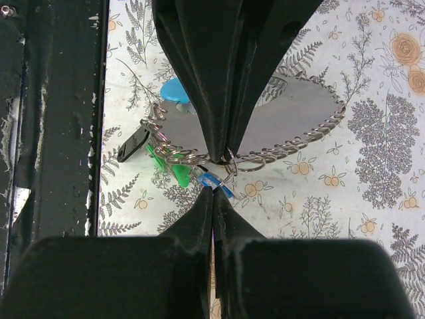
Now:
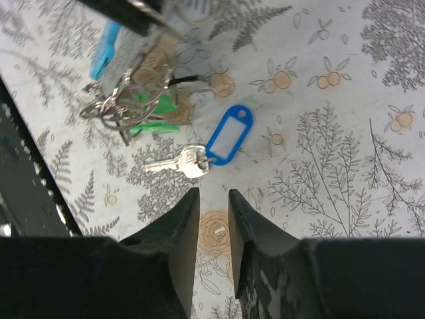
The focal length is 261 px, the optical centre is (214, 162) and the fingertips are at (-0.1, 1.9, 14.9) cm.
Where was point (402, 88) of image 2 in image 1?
[372, 204]
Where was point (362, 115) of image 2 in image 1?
[346, 213]
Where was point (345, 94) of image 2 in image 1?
[339, 194]
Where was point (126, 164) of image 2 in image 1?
[169, 180]
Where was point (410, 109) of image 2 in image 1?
[374, 221]
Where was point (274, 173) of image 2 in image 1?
[278, 232]
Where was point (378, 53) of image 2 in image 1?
[363, 177]
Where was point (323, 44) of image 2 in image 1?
[333, 157]
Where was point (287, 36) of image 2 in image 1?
[315, 142]
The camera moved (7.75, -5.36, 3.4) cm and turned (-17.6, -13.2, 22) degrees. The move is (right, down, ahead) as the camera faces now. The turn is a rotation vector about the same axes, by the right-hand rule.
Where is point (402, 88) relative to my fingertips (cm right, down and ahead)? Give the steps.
Match in image 1: (372, 204)
Lens distortion: small
Corrected for the turn = (372, 204) rotated by (17.6, 13.2, -22) degrees = (466, 34)
Parallax in x = 466 - 402 = 64 px
Pixels from centre = 466 - 214 = 252 px
Depth = (focal length * move right - pixels from centre * move ahead) / parallax = (261 * 7.75 - 252 * 3.4) / 64 = (2022.75 - 856.8) / 64 = 1165.95 / 64 = 18.2 cm
Right of the camera ≈ 13.3 cm
Down from the camera ≈ -5.2 cm
Offset = (right, down, depth) - fingertips = (13.3, -5.2, 18.2) - (-0.1, 1.9, 14.9) = (13.4, -7.1, 3.3) cm
Is that point where the fingertips would close? no
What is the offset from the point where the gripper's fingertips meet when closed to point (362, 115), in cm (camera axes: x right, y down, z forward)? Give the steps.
Match in image 1: (346, 213)
Lens distortion: small
Corrected for the turn = (346, 213) rotated by (17.6, 13.2, -22) degrees = (431, 59)
Parallax in x = 431 - 362 = 69 px
Pixels from centre = 431 - 214 = 217 px
Depth = (focal length * move right - pixels from centre * move ahead) / parallax = (261 * 7.75 - 217 * 3.4) / 69 = (2022.75 - 737.8) / 69 = 1284.95 / 69 = 18.6 cm
Right of the camera ≈ 10.7 cm
Down from the camera ≈ -3.4 cm
Offset = (right, down, depth) - fingertips = (10.7, -3.4, 18.6) - (-0.1, 1.9, 14.9) = (10.8, -5.3, 3.7) cm
Is that point where the fingertips would close? no
